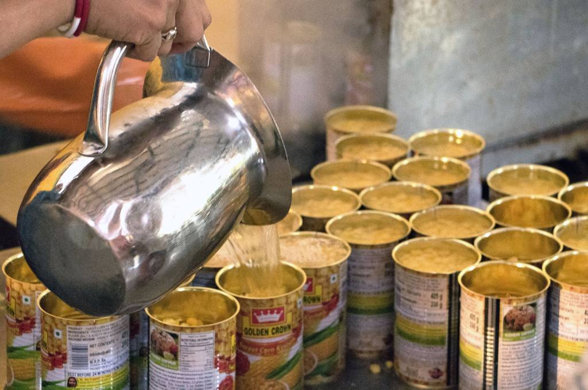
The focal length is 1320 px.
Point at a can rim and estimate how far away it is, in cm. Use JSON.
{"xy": [197, 288], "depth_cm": 112.5}
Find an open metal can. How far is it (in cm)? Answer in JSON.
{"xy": [321, 300], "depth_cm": 117.2}
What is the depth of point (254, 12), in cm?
159.9
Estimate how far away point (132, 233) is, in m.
0.909
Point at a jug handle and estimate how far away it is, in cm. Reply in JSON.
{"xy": [107, 93], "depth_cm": 91.6}
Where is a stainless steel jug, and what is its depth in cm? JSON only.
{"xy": [153, 183], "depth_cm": 92.7}
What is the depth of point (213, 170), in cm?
96.5
